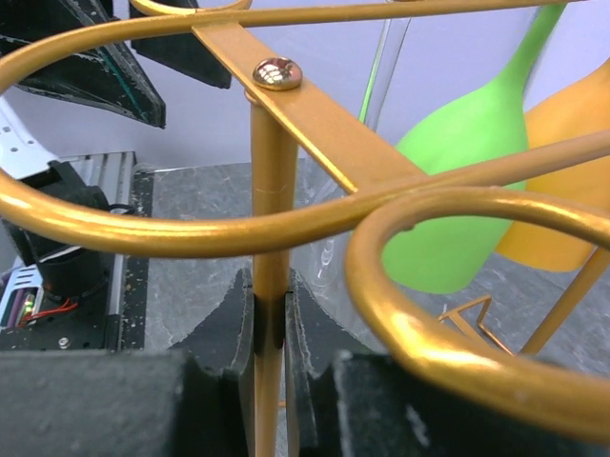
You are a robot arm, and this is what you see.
[request] Pixel [184, 215]: how much farther than pixel [582, 190]?
[reply] 14.1 in
[request] How much farther away does pixel [21, 327] sit than pixel [128, 371]?
[reply] 14.6 in
[request] pixel [38, 332] further from lens than pixel [154, 288]
[reply] No
[request] please estimate depth for pixel [562, 339]
[reply] 17.9 in
